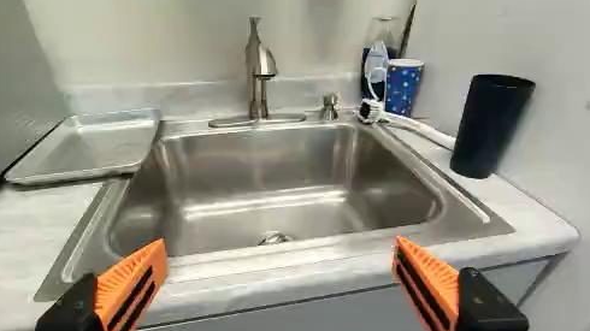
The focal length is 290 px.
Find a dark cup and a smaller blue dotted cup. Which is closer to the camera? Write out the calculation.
Dark cup: at (497, 99), depth ≈ 44.8 cm
Smaller blue dotted cup: at (406, 71), depth ≈ 69.2 cm
Comparison: 44.8 < 69.2
Answer: dark cup
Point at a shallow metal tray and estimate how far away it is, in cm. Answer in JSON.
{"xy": [110, 143], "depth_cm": 68.1}
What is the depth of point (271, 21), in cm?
75.1
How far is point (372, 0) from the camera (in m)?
0.77
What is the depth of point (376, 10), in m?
0.78
